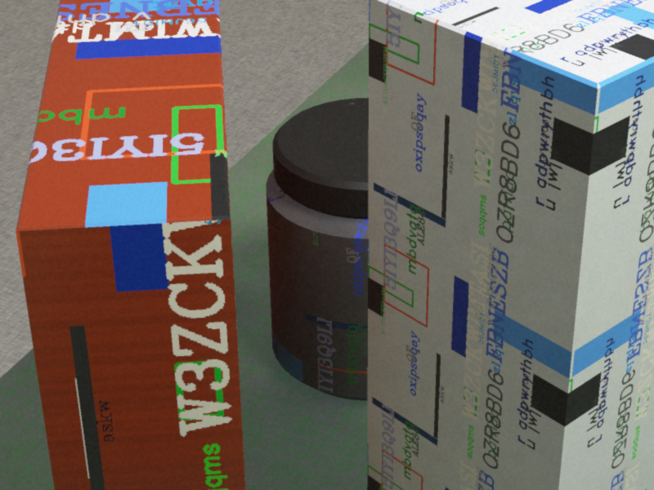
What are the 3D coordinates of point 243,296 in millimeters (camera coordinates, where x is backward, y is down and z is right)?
(-611, 22, -36)

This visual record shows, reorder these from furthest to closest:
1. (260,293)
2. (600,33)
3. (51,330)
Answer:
(260,293) → (51,330) → (600,33)

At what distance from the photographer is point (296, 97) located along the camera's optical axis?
218.5 centimetres

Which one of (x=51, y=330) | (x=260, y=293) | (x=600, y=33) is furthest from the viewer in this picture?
(x=260, y=293)

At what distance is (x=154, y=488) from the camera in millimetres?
401

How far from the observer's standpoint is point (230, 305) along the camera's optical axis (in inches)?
14.58

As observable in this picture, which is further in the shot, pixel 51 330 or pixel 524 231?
pixel 51 330

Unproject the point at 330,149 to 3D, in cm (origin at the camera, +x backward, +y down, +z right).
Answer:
(-51.7, -3.4, 0.1)

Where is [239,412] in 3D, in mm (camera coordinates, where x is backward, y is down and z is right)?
(-389, 45, -24)

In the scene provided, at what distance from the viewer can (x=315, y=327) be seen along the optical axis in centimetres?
53.0

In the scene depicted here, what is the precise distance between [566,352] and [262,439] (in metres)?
0.215

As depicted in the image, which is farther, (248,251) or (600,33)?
(248,251)

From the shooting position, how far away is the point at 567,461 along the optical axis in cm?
35.5

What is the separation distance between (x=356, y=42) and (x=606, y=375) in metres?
2.041

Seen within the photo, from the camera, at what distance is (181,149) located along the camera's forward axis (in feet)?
1.268

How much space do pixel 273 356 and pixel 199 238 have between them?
0.221 m

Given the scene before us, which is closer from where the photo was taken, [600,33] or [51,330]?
[600,33]

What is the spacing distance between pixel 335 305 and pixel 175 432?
0.140m

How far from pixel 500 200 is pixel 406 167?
0.103 ft

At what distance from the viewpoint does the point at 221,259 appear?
14.27 inches

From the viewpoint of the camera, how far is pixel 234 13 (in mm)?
2466

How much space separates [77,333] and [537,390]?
0.119 meters

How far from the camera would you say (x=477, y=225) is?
0.344m
